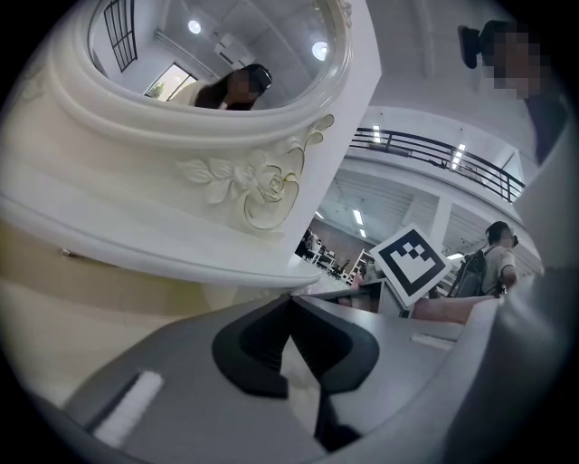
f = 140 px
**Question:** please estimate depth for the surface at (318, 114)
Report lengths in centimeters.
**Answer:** About 23.2 centimeters.

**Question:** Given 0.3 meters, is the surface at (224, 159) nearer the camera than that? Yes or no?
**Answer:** yes

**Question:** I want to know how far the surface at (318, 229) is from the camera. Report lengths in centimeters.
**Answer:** Roughly 539.8 centimeters.

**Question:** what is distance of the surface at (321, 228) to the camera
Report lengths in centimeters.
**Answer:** Approximately 532.9 centimeters.

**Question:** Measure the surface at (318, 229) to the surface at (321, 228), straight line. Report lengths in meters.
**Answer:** Around 0.122 meters, point to point.

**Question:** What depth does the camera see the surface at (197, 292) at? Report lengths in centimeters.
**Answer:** I'd estimate 16.1 centimeters.

